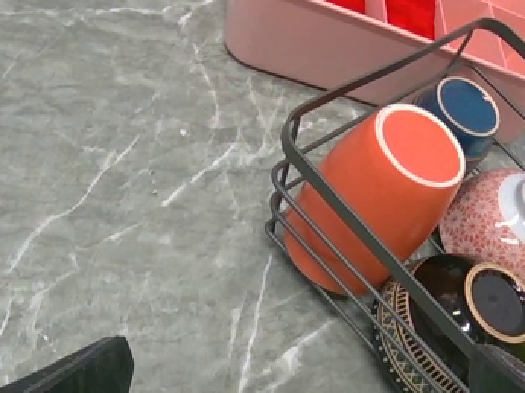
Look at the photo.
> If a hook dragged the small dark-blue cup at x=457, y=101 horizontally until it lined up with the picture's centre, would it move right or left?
left
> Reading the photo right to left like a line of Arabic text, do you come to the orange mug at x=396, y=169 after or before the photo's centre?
before
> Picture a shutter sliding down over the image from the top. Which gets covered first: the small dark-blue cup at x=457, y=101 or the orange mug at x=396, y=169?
the small dark-blue cup
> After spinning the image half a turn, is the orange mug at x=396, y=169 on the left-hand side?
yes
